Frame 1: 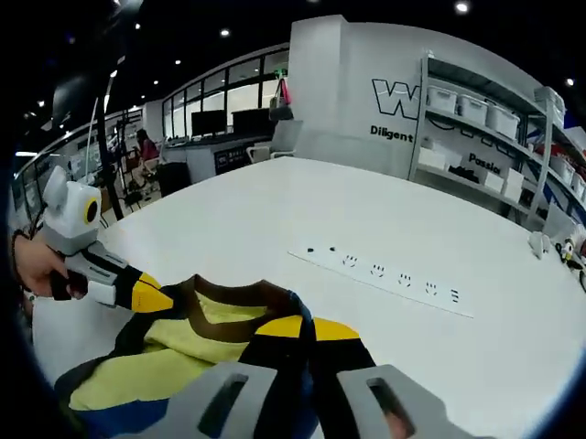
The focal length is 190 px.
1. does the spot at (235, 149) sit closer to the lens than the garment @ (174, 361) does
no
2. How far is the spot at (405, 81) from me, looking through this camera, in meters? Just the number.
1.56
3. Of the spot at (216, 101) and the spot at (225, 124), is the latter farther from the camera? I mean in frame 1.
no
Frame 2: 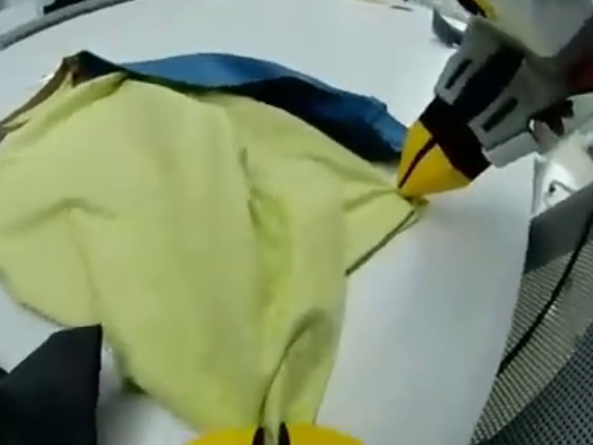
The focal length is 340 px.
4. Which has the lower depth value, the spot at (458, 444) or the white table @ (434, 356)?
spot at (458, 444)
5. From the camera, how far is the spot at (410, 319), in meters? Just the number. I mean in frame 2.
0.16
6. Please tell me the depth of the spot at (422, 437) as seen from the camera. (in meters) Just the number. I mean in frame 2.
0.11
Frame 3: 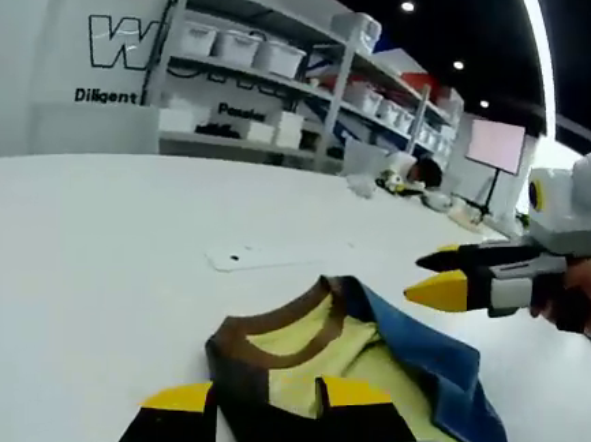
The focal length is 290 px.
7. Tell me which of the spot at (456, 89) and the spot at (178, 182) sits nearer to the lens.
spot at (178, 182)
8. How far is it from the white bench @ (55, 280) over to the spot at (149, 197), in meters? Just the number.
0.26
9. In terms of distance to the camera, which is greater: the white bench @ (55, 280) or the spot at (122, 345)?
white bench @ (55, 280)
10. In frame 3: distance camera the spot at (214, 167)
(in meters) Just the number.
0.77
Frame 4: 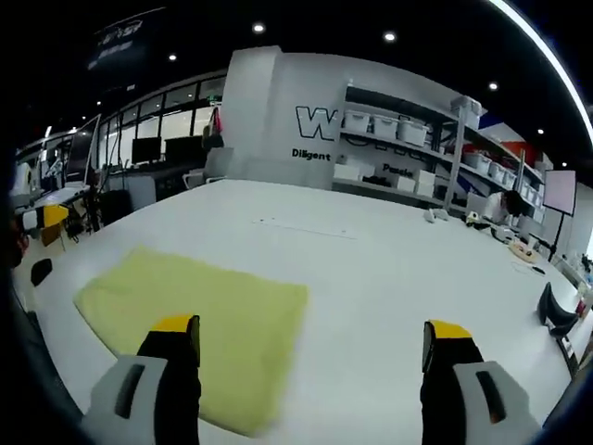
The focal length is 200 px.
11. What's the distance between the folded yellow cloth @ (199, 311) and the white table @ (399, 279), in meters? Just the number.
0.34
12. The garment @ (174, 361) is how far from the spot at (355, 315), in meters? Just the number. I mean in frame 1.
0.19
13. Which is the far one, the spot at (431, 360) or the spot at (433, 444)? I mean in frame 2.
spot at (431, 360)
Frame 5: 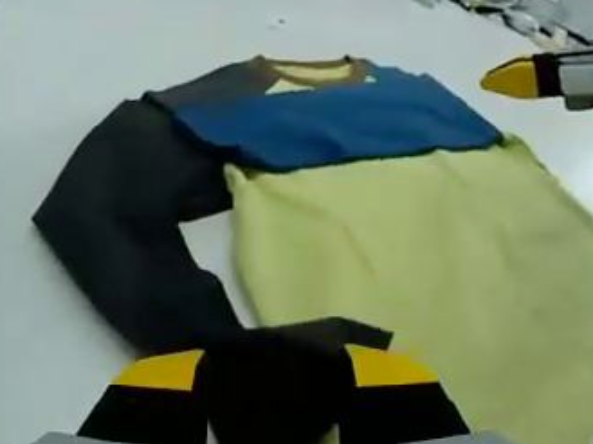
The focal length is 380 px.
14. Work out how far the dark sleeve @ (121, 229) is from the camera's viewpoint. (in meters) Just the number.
0.18
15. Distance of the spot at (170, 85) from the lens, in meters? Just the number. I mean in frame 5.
0.32
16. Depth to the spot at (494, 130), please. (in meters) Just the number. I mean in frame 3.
1.77
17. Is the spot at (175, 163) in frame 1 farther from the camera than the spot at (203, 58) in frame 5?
yes
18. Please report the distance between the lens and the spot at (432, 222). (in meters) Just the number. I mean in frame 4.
0.78
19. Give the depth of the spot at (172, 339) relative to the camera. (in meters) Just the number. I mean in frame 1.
0.12
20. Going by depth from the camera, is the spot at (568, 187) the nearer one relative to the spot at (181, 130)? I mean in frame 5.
no
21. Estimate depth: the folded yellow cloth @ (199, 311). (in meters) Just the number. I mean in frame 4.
0.21
